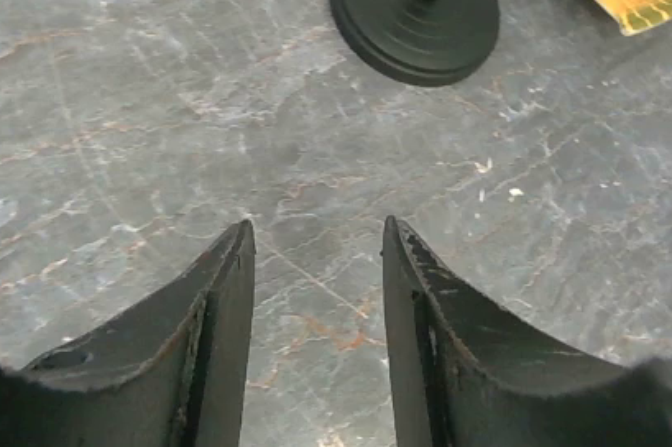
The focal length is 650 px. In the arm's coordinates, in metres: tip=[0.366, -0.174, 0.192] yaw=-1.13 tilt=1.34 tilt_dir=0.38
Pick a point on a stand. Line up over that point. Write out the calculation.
Stand: at (416, 7)
Going straight down, the gripper lands at: (230, 356)
Offset right in the image ≈ 0.098 m
Offset up in the image ≈ 0.206 m
Image right, in the arm's axes = (cos(yaw), sin(yaw)) = (cos(-1.13), sin(-1.13)) = (0.427, -0.904)
Image up, in the arm's axes = (-sin(yaw), cos(yaw)) = (0.904, 0.427)
Move = offset right × image right + offset up × image up = 0.098 × (0.427, -0.904) + 0.206 × (0.904, 0.427) = (0.228, -0.001) m
Goal = tip + move = (0.366, -0.174) + (0.228, -0.001) = (0.594, -0.175) m
Distance to move = √(0.228² + (-0.001)²) = 0.228 m
Lined up already (within 0.02 m)? 0.228 ≥ 0.02, so no
